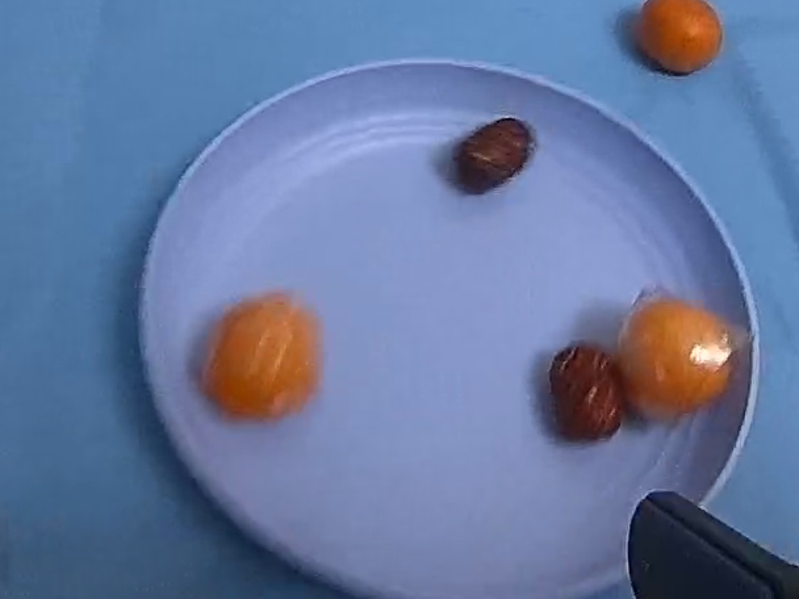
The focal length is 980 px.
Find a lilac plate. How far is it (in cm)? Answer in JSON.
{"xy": [423, 485], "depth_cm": 29.6}
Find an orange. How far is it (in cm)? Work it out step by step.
Location: (263, 355)
Endpoints: (262, 296), (262, 418)
Apparent size = 418 - 296 = 122 px
Actual size ≈ 3.7 cm
Distance = focal length × actual size / apparent size = 980 × 3.7 / 122 = 29.7 cm
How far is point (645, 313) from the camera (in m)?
0.30
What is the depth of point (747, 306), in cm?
30.7
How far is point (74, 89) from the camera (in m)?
0.37
